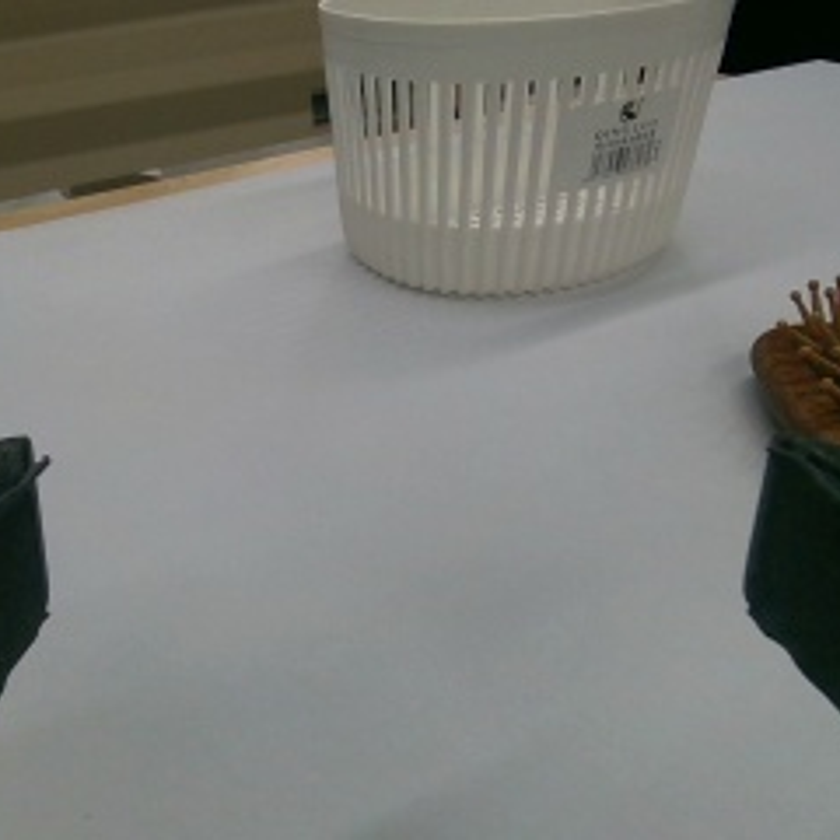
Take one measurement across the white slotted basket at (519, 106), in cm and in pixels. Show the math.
Physical size ≈ 13.8 cm
Opposite edges: (334, 147), (694, 147)
Apparent size = 694 - 334 = 360 px
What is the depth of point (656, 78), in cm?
25.7
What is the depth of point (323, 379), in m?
0.265
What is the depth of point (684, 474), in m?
0.212
